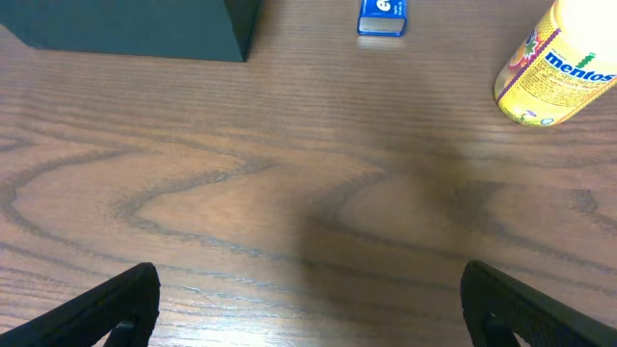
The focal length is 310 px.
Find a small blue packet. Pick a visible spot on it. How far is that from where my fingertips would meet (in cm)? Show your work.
Where the fingertips would meet: at (305, 287), depth ~ 9.5 cm
Small blue packet: at (382, 20), depth ~ 25.1 cm
Ahead = object depth - fingertip depth = 25.1 - 9.5 = 15.6 cm
Right of the fingertips ~ 6.2 cm
Down from the fingertips ~ -15.7 cm
Distance = sqrt(ahead**2 + right**2 + down**2) = sqrt(15.6**2 + 6.2**2 + (-15.7)**2) = 23.0 cm
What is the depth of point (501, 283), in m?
0.078
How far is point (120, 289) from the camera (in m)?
0.079
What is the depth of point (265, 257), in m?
0.200
